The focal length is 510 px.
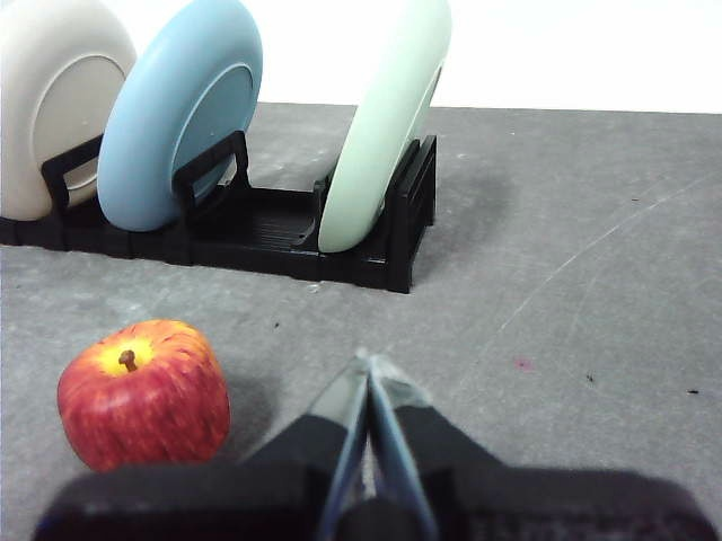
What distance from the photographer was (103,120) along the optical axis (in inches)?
17.96

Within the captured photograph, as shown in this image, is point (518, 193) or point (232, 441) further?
point (518, 193)

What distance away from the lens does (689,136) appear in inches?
23.49

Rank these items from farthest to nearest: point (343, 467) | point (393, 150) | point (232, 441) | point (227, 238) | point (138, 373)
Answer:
point (227, 238)
point (393, 150)
point (232, 441)
point (138, 373)
point (343, 467)

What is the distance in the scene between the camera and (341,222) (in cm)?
31.9

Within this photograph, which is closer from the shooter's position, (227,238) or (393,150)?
(393,150)

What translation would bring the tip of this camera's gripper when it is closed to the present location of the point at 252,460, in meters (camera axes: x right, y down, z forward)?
(-0.019, 0.005, -0.052)

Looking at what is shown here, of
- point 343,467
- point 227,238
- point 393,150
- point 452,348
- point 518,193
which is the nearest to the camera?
point 343,467

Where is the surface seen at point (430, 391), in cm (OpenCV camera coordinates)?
(3.4, 7.0, 28.8)

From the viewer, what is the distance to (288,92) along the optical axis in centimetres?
80.9

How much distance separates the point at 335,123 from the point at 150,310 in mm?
430

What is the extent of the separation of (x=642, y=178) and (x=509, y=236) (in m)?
0.18

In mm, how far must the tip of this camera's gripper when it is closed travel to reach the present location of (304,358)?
189

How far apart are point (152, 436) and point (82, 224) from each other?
295 mm

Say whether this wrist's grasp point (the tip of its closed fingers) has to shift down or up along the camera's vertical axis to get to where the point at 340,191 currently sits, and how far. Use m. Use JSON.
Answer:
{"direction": "up", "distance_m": 0.071}

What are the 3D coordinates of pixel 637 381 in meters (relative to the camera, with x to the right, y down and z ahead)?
(0.150, 0.063, 0.286)

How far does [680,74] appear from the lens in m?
0.66

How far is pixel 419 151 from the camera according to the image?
15.22 inches

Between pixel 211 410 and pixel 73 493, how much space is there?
0.608 ft

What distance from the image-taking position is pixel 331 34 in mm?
748

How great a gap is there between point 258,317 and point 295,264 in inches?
2.12

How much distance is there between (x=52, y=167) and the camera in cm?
40.9

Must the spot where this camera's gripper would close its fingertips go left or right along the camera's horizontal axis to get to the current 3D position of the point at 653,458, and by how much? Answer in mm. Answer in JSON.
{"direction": "right", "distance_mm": 136}

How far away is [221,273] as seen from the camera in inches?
15.83

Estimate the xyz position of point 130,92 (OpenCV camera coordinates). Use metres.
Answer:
(-0.144, -0.106, 0.308)

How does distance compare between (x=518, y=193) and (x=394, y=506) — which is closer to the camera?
(x=394, y=506)

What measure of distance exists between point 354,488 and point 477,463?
3.8cm
